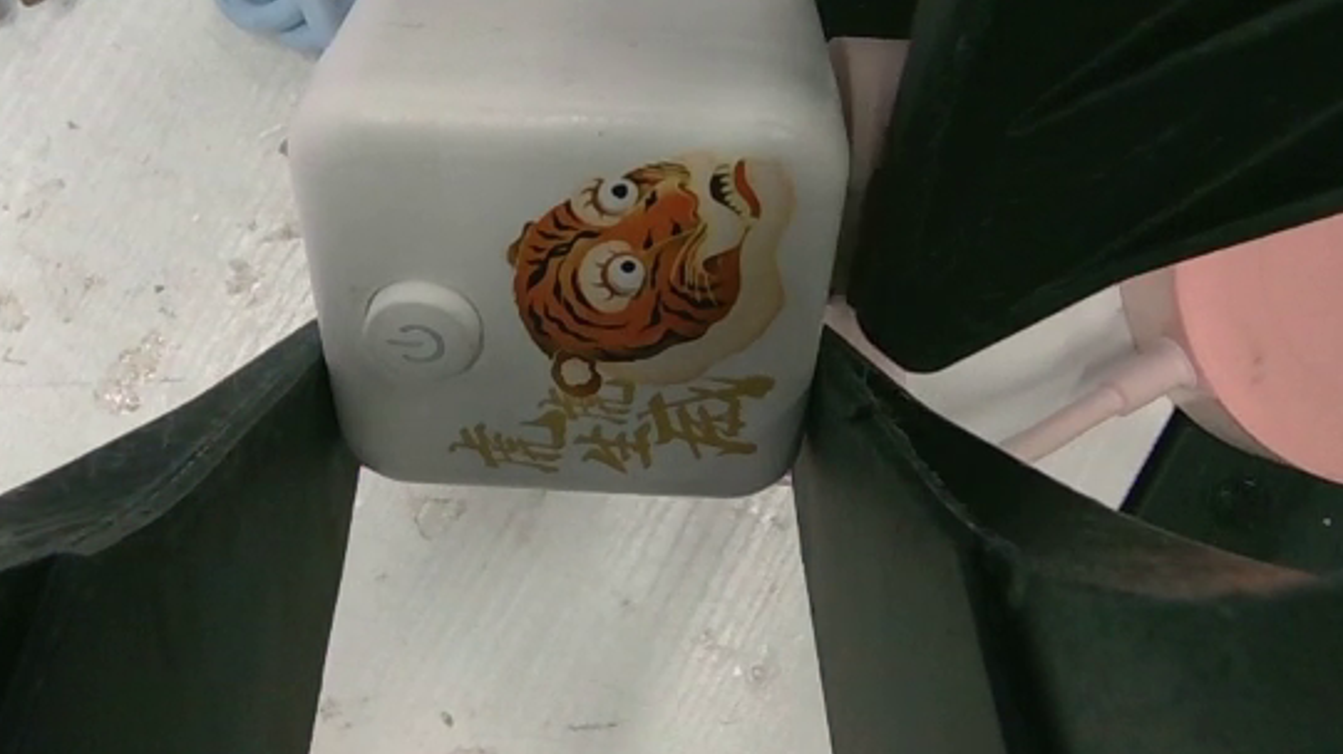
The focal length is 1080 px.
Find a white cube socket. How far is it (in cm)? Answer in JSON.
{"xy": [569, 130], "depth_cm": 10.1}
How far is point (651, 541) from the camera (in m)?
0.261
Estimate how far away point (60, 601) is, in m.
0.069
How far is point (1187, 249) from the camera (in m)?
0.113
